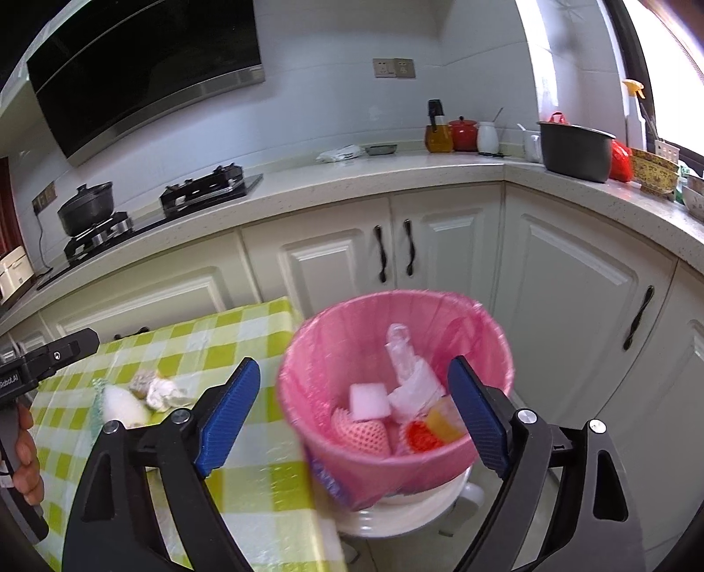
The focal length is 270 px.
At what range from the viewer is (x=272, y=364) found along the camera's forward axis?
14.70 inches

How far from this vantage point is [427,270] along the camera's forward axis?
2.029 feet

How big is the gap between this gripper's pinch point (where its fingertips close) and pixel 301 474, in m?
0.191

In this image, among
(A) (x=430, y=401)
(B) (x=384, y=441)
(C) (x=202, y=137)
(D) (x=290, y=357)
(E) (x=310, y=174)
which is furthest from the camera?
(C) (x=202, y=137)

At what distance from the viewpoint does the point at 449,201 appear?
0.543 metres

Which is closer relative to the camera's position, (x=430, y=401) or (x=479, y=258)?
(x=430, y=401)

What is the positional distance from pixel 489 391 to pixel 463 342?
0.260 meters

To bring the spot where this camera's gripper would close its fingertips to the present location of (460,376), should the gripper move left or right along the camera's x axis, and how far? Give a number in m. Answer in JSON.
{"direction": "right", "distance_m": 0.042}

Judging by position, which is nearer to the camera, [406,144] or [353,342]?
[353,342]

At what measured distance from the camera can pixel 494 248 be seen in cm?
63.5

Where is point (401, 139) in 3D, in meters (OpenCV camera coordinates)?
(0.196, -0.621, 0.980)

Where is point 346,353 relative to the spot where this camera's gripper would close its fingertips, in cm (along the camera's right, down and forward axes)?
(-1.1, 5.1, 24.7)

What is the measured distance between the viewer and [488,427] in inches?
2.94

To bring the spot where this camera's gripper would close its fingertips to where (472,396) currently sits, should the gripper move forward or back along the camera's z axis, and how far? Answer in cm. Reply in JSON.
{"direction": "back", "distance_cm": 4.1}

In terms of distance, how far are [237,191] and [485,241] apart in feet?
1.959

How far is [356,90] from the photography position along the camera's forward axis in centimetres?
84.4

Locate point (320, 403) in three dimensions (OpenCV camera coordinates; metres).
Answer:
(-0.041, 0.139, 0.314)

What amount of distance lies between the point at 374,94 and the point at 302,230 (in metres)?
0.772

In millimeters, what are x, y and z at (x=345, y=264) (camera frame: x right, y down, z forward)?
(-18, -55, 562)

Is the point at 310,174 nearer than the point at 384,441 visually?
No

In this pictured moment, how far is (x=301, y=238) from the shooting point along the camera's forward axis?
1.675 ft

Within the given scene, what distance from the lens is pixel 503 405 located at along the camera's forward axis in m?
0.077

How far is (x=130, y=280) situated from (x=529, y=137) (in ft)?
3.311

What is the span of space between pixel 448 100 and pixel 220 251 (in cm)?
109.3

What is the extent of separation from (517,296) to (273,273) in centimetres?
59.3

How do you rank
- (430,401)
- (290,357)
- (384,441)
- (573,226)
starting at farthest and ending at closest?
(573,226)
(430,401)
(384,441)
(290,357)

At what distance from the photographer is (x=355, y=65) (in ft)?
2.578
